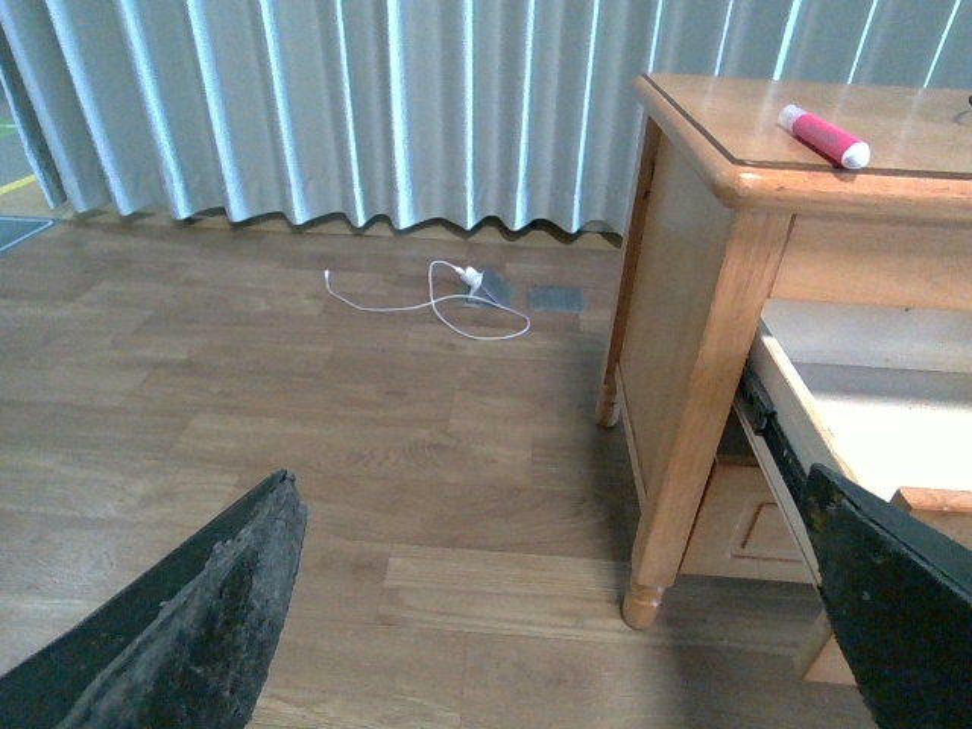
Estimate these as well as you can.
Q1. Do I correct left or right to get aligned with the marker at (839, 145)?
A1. right

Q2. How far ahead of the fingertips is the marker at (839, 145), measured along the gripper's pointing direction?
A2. about 30.2 cm

